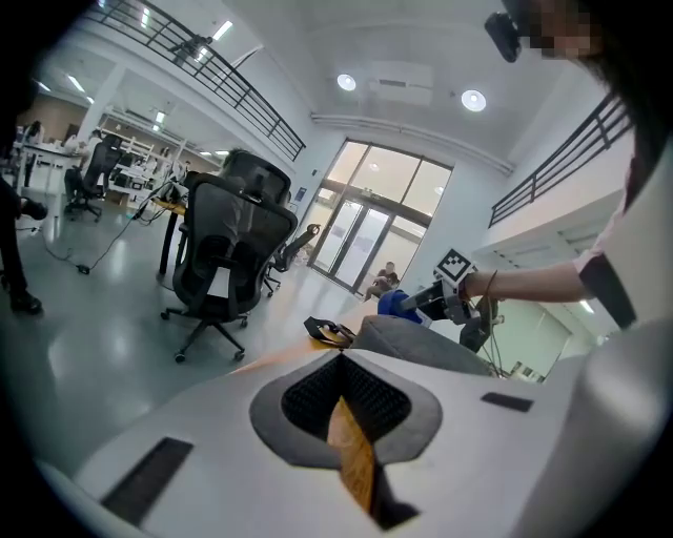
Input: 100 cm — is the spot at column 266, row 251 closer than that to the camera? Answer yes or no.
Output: yes
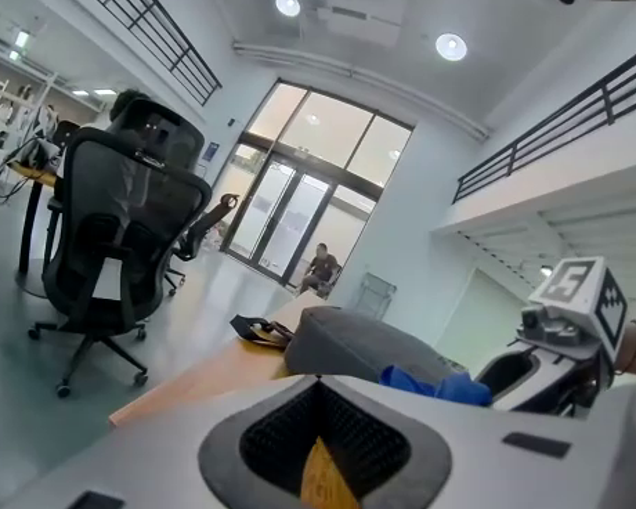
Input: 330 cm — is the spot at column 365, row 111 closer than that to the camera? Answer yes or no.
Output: no
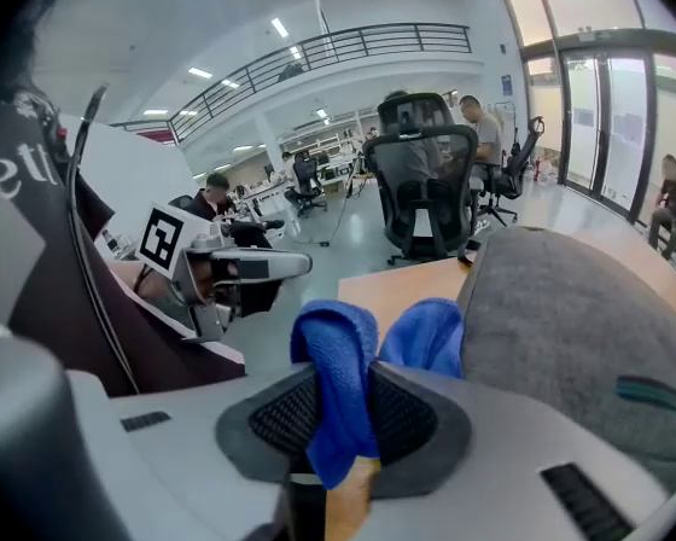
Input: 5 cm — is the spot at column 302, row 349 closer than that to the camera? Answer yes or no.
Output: no
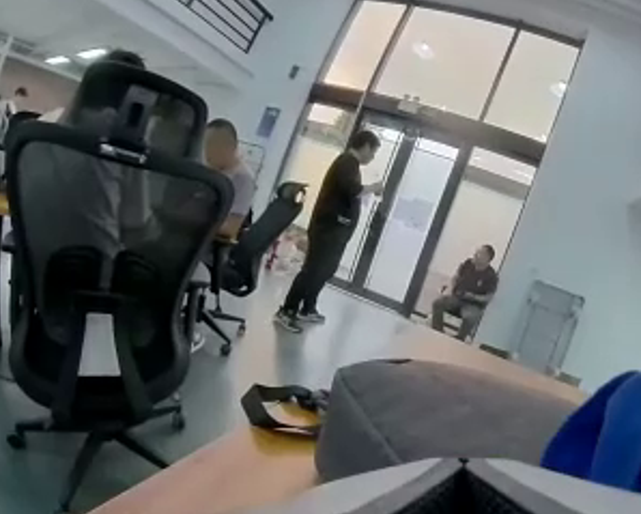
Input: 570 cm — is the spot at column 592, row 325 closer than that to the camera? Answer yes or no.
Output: yes
